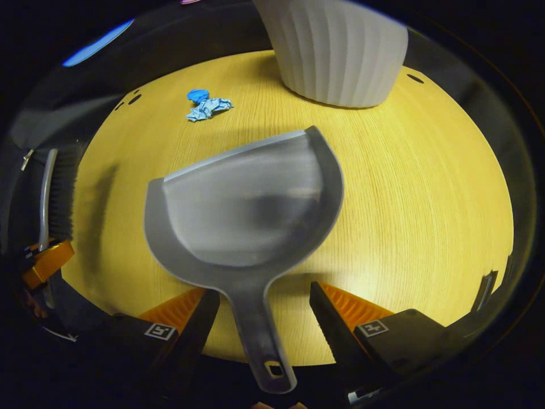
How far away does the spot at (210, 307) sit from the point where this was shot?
about 11.2 centimeters
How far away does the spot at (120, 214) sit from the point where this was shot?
about 20.1 centimeters
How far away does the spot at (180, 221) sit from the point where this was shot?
about 18.0 centimeters
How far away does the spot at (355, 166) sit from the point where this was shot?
about 17.8 centimeters
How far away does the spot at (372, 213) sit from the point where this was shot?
about 16.0 centimeters
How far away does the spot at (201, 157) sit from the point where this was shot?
about 20.9 centimeters
